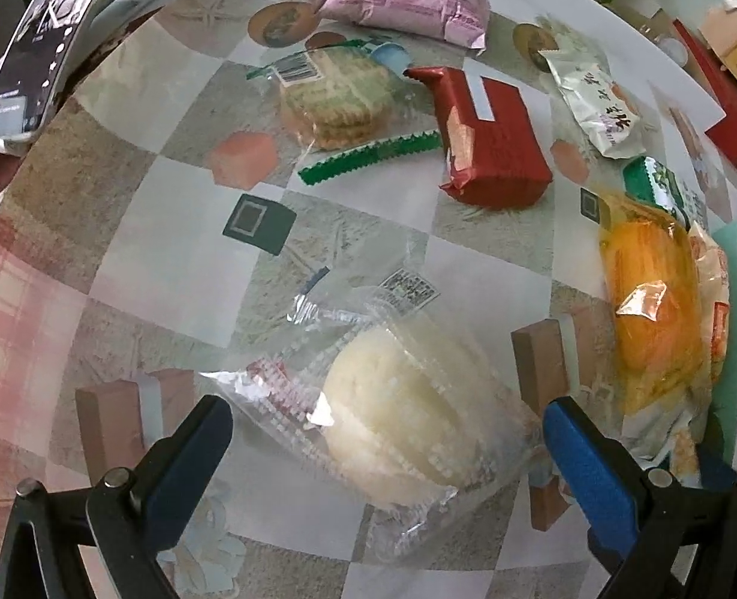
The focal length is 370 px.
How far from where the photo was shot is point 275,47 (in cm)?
16.1

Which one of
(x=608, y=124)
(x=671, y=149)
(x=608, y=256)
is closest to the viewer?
(x=608, y=256)

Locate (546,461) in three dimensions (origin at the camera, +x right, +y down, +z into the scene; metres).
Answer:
(0.076, 0.070, 0.135)

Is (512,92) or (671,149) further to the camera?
(671,149)

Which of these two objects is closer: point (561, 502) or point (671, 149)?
point (561, 502)

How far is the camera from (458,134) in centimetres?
14.0

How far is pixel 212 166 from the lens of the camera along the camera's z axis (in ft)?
0.455

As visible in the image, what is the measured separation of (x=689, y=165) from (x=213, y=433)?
38.0cm

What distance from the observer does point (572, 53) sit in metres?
0.190

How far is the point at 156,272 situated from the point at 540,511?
0.608 ft

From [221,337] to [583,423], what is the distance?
12.1 centimetres

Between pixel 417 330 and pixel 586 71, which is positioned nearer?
pixel 417 330

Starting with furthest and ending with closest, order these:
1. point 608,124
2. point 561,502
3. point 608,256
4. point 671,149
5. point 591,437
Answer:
point 671,149 > point 608,124 > point 608,256 > point 561,502 > point 591,437

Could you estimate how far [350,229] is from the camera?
14.3 centimetres

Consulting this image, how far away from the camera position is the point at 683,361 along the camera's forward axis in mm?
117

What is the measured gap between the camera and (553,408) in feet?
0.331

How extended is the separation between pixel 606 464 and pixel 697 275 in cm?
11.7

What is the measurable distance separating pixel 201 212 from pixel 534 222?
0.487 ft

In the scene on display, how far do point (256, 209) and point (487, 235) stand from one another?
0.321 ft

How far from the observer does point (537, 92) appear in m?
0.191

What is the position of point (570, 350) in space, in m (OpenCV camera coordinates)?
(0.092, 0.024, 0.150)

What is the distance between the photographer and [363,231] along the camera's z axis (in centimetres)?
14.4

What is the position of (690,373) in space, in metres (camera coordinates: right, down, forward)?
(0.150, 0.036, 0.122)
